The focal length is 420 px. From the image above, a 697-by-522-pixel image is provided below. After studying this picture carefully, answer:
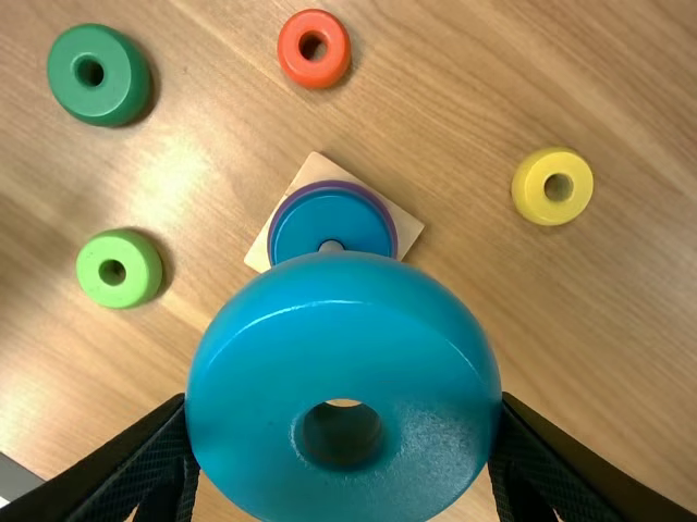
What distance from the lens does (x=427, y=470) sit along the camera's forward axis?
3.24 inches

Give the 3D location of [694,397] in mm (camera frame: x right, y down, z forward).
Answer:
(259, 99, 307)

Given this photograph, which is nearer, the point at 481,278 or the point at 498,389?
the point at 498,389

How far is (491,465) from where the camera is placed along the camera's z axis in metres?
0.090

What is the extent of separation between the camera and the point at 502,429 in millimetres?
84

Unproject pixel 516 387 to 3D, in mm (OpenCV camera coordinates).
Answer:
(127, 91, 306)

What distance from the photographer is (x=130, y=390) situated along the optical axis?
30.9 cm

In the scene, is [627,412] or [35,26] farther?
[627,412]

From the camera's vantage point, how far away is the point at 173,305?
29.6 cm

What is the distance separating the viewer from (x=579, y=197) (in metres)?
0.259

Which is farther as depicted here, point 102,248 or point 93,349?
point 93,349

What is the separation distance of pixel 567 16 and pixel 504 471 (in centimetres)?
28.2

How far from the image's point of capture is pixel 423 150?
0.900 feet

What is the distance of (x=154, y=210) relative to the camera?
283mm

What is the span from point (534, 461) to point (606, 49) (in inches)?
11.27

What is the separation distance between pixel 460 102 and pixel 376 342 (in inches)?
9.34

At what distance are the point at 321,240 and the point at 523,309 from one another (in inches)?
6.20
